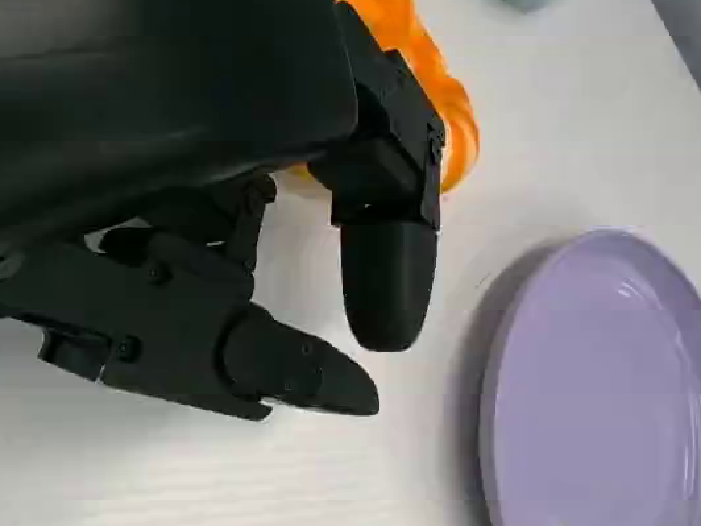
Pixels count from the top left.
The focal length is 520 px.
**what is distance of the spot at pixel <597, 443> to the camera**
approx. 0.253 m

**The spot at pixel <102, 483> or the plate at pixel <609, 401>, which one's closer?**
the spot at pixel <102, 483>

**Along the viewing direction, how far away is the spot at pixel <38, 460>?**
approx. 0.145 m

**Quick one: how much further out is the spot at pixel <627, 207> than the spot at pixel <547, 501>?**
approx. 0.079 m

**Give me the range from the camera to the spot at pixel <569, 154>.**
approx. 0.287 m

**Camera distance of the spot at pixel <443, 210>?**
approx. 0.234 m

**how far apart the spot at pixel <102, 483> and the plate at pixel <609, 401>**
approx. 0.234 m

